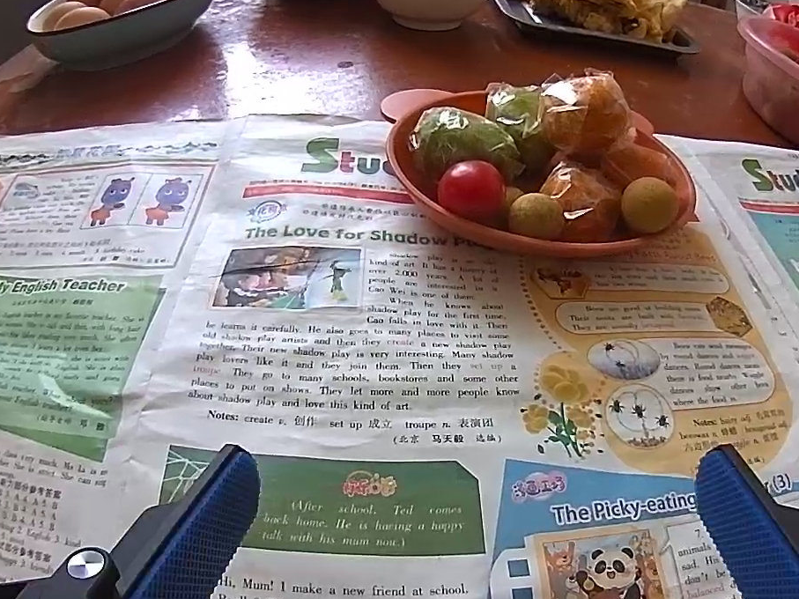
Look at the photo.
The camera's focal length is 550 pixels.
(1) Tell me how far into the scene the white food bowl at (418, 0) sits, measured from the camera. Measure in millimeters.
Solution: 383 mm
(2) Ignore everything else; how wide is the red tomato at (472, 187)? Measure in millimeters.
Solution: 27 mm
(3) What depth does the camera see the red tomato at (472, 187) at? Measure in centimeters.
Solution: 21.2 cm
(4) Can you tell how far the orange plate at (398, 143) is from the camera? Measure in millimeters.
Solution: 247 mm
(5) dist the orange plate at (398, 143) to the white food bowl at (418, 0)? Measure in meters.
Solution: 0.215 m
